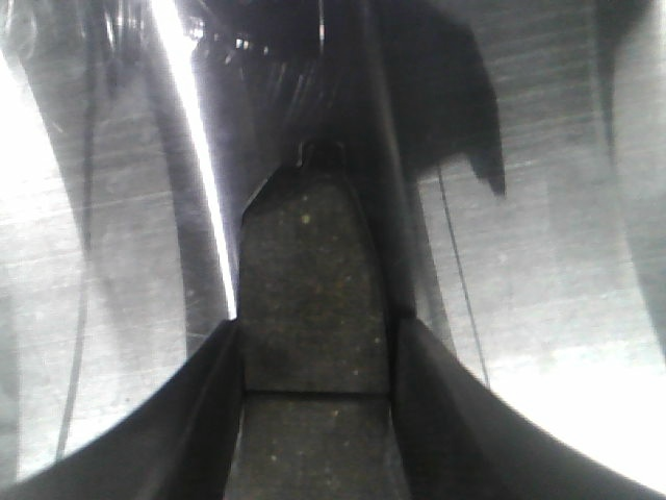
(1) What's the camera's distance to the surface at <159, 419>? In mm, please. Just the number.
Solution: 77
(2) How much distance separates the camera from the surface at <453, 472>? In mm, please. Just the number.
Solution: 78
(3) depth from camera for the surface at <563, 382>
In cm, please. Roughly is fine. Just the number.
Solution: 13
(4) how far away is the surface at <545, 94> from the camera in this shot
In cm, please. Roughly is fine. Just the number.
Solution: 12
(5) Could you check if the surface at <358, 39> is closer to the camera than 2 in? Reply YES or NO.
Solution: NO
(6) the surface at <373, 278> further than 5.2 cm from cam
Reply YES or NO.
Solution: YES
